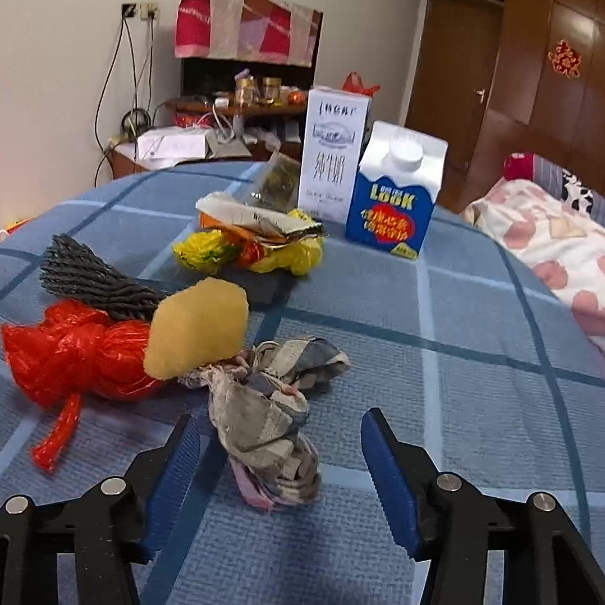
A card covers exactly one half of the image, left or right. Which half must it be if the yellow sponge is showing?
right
Suppose the yellow sponge and the milk carton at x=400, y=169 traded containers that were each made to measure. Which would end up not fitting, the yellow sponge or the milk carton at x=400, y=169?
the milk carton
